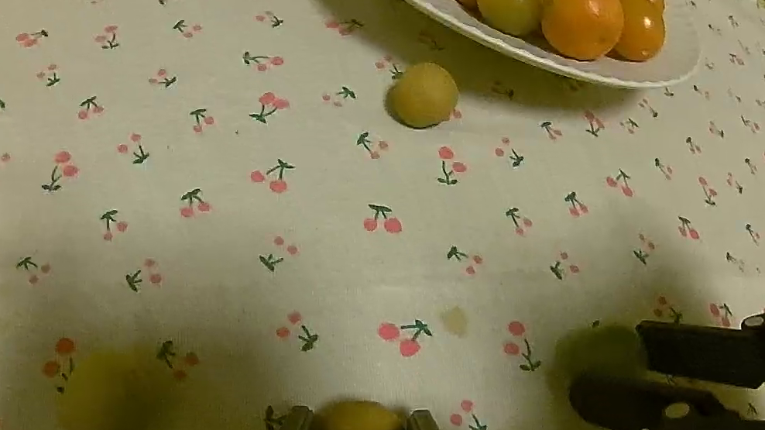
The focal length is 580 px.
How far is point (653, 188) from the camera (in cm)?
25.0
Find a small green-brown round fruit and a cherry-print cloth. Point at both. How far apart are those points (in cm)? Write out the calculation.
Small green-brown round fruit: at (425, 95), depth ≈ 22.1 cm
Cherry-print cloth: at (107, 119), depth ≈ 21.0 cm
Difference in the image plane ≈ 12.8 cm
Depth difference = 22.1 - 21.0 = 1.1 cm
Total distance = sqrt(difference in the image plane^2 + depth difference^2) = sqrt(12.8^2 + 1.1^2) = 12.8 cm
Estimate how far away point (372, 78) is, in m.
0.244
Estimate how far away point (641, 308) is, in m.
0.215
